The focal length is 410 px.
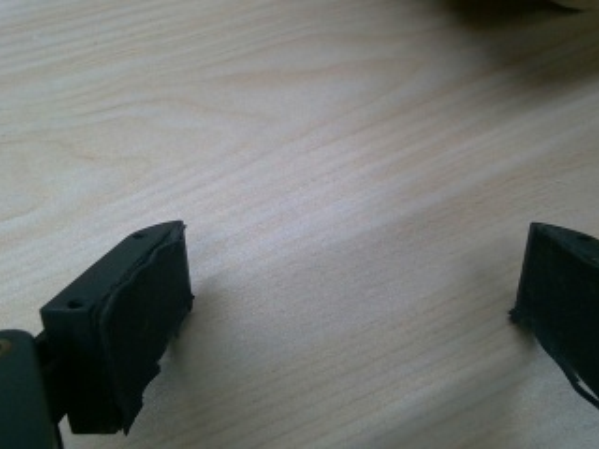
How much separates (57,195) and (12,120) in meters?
0.036

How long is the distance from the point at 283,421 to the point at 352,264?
0.138 feet

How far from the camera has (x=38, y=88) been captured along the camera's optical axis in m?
0.142

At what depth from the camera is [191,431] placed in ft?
0.305

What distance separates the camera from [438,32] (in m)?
0.147

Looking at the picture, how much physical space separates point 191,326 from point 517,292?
8.3cm

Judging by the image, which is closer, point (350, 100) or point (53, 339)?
point (53, 339)

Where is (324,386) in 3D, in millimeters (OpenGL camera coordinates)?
(6, -38, -96)

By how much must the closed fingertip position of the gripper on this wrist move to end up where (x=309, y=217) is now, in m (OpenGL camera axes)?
(-0.012, 0.009, -0.003)

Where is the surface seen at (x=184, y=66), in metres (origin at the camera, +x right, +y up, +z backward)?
(-0.040, 0.055, -0.144)

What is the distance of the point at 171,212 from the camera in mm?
118

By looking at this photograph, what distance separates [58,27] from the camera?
0.156 meters

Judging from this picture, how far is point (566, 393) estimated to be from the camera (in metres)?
0.092

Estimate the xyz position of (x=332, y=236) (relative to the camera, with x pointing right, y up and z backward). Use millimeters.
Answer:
(9, -3, -113)

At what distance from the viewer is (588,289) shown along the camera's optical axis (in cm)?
6.6

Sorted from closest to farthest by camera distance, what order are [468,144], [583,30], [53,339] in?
[53,339] → [468,144] → [583,30]

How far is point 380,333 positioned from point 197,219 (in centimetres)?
5.9

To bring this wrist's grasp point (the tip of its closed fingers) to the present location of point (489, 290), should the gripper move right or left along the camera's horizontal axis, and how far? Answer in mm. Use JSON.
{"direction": "right", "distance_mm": 35}

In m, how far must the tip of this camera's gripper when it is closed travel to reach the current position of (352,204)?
0.014

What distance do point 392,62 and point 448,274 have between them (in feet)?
0.258

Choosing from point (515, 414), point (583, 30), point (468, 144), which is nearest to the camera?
point (515, 414)

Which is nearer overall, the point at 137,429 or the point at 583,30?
the point at 137,429

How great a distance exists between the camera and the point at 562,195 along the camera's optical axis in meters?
0.115

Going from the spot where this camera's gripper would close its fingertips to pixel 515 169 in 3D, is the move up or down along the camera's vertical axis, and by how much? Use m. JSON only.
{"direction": "up", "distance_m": 0.024}

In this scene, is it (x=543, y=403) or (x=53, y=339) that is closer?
(x=53, y=339)

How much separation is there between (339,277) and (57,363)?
65 millimetres

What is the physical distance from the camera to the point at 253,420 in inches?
3.67
